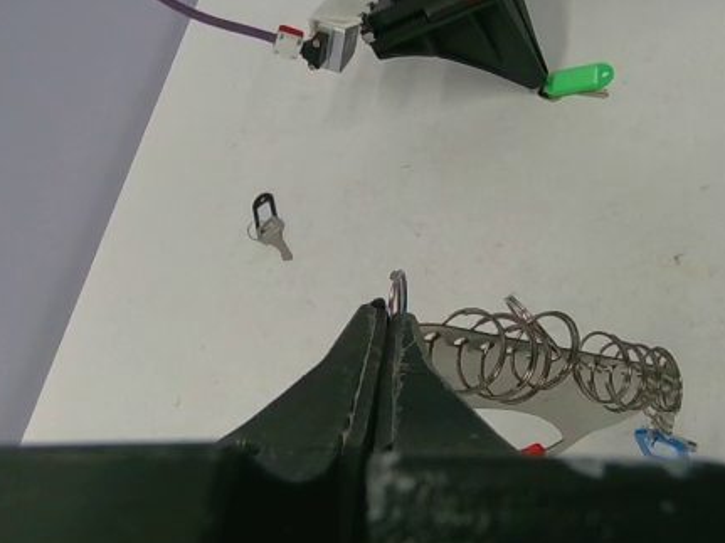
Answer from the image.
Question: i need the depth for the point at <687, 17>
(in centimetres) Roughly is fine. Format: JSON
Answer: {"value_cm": 43}

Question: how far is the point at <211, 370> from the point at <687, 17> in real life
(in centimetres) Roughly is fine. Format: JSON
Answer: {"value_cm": 44}

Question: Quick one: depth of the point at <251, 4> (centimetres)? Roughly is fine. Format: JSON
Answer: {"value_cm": 77}

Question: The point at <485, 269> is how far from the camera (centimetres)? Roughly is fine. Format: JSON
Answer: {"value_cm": 44}

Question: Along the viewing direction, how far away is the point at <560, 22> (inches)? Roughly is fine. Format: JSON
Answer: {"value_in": 19}

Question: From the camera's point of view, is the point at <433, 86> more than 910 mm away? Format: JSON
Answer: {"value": false}

